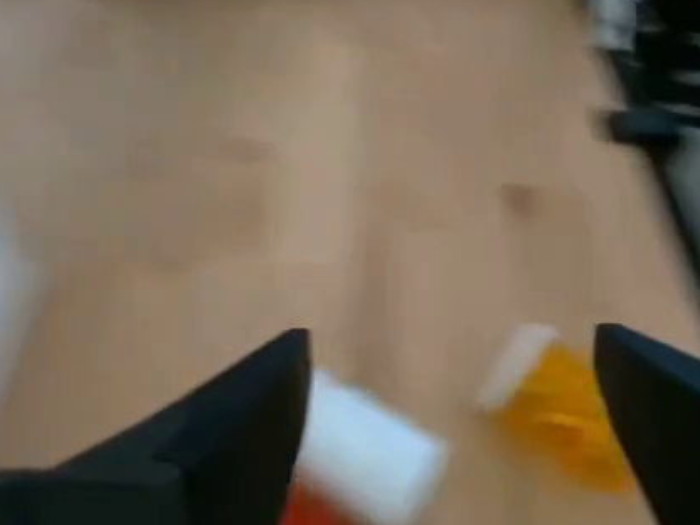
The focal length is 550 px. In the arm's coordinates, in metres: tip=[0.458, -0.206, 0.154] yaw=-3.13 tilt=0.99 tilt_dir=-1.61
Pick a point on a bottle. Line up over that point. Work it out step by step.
Bottle: at (365, 455)
Going straight down, the gripper lands at: (403, 493)
Offset right in the picture ≈ -0.015 m
Offset up in the picture ≈ 0.014 m
Picture right, in the arm's axes = (cos(yaw), sin(yaw)) = (cos(-3.13), sin(-3.13)) = (-1.000, -0.012)
Picture up, in the arm's axes = (-sin(yaw), cos(yaw)) = (0.012, -1.000)
Move = offset right · picture right + offset up · picture up = -0.015 · (-1.000, -0.012) + 0.014 · (0.012, -1.000) = (0.015, -0.014) m
Goal = tip + move = (0.458, -0.206) + (0.015, -0.014) = (0.473, -0.220) m
Length of the move = √(0.015² + (-0.014)²) = 0.021 m
Lined up before moving (within 0.02 m)? 0.021 ≥ 0.02, so no
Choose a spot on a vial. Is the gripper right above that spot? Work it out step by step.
Vial: at (562, 411)
Going straight down, the gripper lands at: (403, 493)
Offset right in the picture ≈ 0.068 m
Offset up in the picture ≈ 0.033 m
Picture right, in the arm's axes = (cos(yaw), sin(yaw)) = (cos(-3.13), sin(-3.13)) = (-1.000, -0.012)
Picture up, in the arm's axes = (-sin(yaw), cos(yaw)) = (0.012, -1.000)
Move = offset right · picture right + offset up · picture up = 0.068 · (-1.000, -0.012) + 0.033 · (0.012, -1.000) = (-0.068, -0.034) m
Goal = tip + move = (0.458, -0.206) + (-0.068, -0.034) = (0.390, -0.240) m
Length of the move = √((-0.068)² + (-0.034)²) = 0.076 m
Lined up (within 0.02 m)? 0.076 ≥ 0.02, so no
